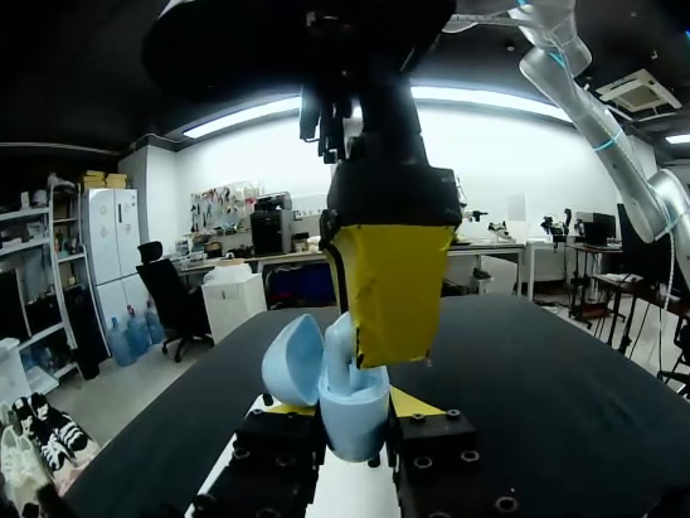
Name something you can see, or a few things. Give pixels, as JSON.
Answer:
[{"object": "lid", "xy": [294, 361]}, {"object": "pale blue stem", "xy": [339, 347]}]

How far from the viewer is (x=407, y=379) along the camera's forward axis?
300mm

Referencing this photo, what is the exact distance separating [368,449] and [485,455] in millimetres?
160

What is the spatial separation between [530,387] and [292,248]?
272.3 centimetres

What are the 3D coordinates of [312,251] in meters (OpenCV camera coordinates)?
(-0.318, -0.077, 2.630)

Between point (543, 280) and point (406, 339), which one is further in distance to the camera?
point (543, 280)

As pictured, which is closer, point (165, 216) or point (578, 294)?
point (578, 294)

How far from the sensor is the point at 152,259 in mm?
1795

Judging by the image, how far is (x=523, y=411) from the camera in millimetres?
195

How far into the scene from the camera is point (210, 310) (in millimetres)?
2098

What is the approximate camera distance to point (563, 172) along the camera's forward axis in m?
2.601

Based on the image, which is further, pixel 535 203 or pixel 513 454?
pixel 535 203

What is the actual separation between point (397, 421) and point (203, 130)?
363.9cm

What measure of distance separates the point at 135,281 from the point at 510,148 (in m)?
4.937

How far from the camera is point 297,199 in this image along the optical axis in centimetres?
311.1

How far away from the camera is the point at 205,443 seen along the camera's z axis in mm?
197

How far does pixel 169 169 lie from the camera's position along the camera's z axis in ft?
10.367

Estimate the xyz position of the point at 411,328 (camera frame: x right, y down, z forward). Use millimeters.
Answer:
(15, 16, 59)
